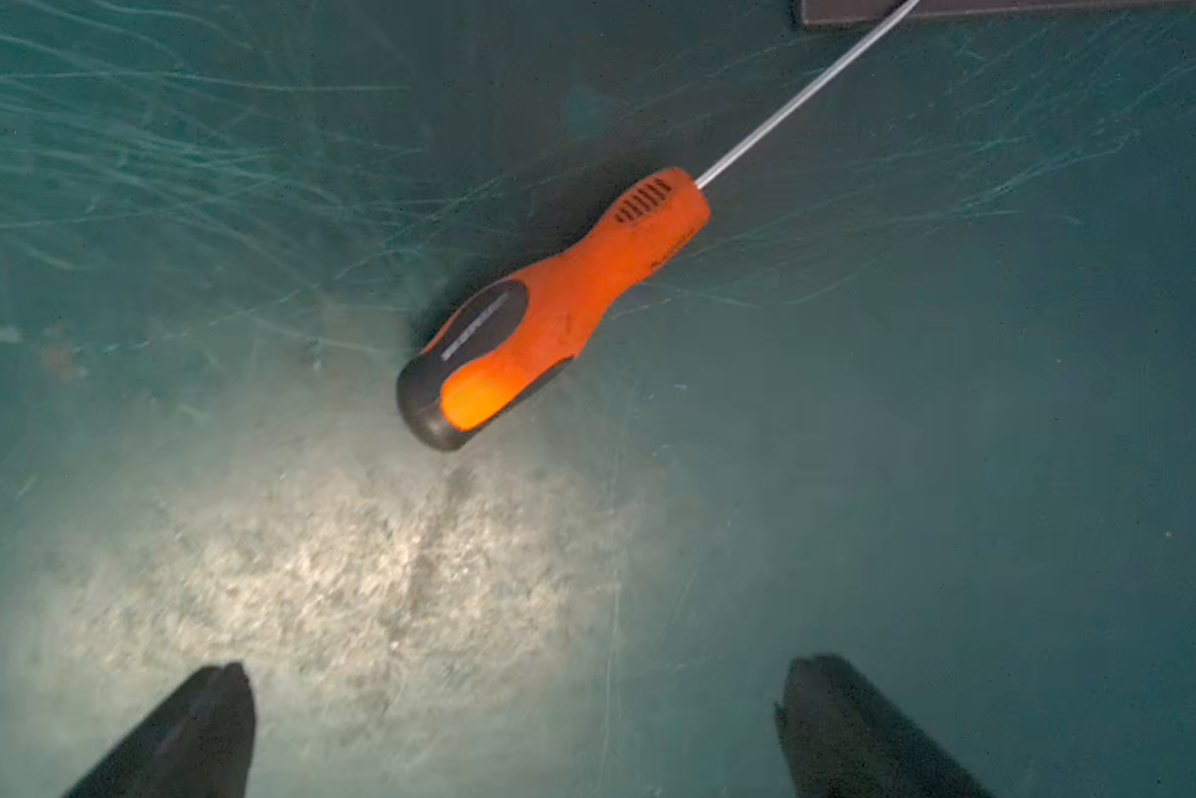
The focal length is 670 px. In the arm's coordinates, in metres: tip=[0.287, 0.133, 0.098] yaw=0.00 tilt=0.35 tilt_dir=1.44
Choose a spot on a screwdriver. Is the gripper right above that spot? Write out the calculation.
Screwdriver: pixel (542, 313)
Spot straight below the gripper: (511, 487)
Error right in the picture: about 0.006 m
Error up in the picture: about 0.046 m
Picture right, in the arm's axes = (cos(yaw), sin(yaw)) = (cos(0.00), sin(0.00)) = (1.000, 0.000)
Picture up, in the arm's axes = (-sin(yaw), cos(yaw)) = (0.000, 1.000)
Move = error right * picture right + error up * picture up = 0.006 * (1.000, 0.000) + 0.046 * (0.000, 1.000) = (0.006, 0.046) m
New position = tip + move = (0.287, 0.133) + (0.006, 0.046) = (0.293, 0.179) m
Distance to move = sqrt(0.006^2 + 0.046^2) = 0.046 m
Lined up (within 0.02 m)? 0.046 >= 0.02, so no
